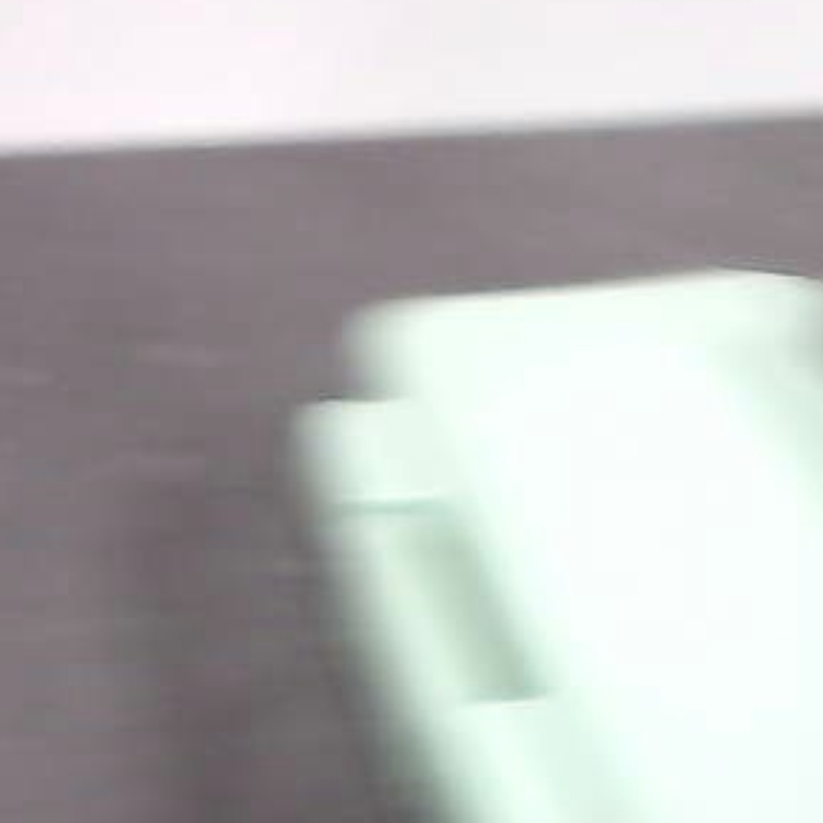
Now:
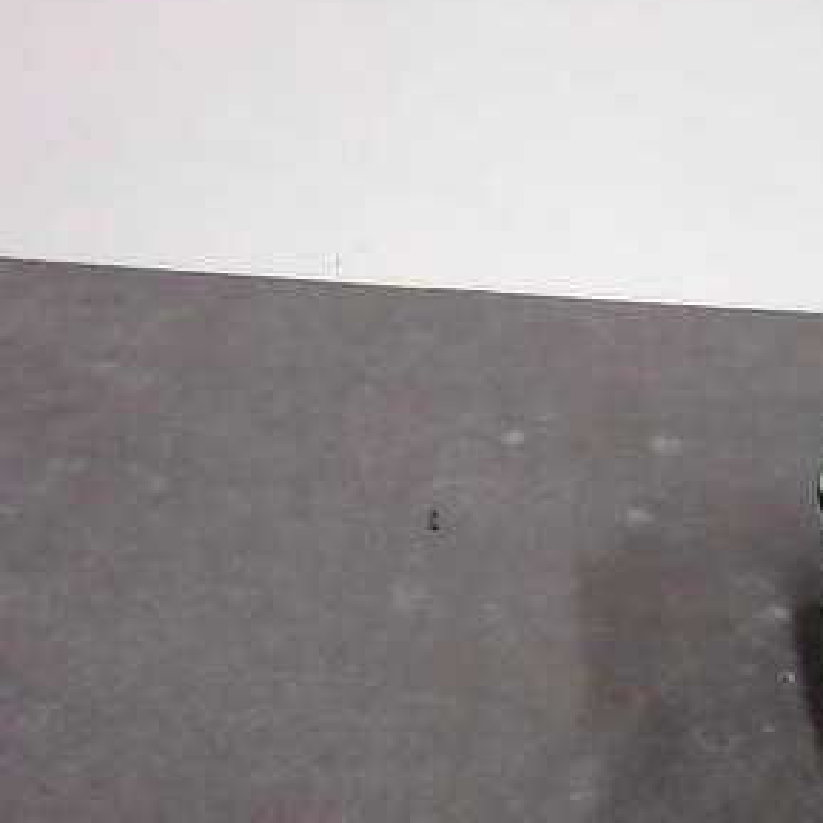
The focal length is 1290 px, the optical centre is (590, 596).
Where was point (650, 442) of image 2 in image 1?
[156, 356]
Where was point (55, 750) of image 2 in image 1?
out of view
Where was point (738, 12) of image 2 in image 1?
out of view
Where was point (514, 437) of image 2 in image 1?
[2, 372]
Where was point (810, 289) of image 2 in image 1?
[314, 116]
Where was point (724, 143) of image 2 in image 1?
out of view
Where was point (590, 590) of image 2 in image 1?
[106, 572]
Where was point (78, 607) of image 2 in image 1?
out of view
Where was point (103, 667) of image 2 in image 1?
out of view
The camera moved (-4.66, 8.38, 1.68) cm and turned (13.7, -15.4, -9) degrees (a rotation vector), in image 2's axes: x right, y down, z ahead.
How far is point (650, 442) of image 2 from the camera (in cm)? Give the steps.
Same point in image 1: (156, 356)
Lens distortion: small
Without the rotation = (156, 356) rotated by (-13.7, 15.4, 9) degrees = (539, 638)
Parallax in y = 638 - 442 = 196 px
Pixels from centre = 638 - 596 = 42 px
Depth = (focal length * move down - pixels from centre * move ahead) / parallax = (1290 * 8.38 - 42 * 1.68) / 196 = (10810.2 - 70.56) / 196 = 10739.64 / 196 = 54.8 cm
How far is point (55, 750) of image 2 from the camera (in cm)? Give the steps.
Same point in image 1: out of view, so can't triangulate
Depth ≈ 33.5 cm
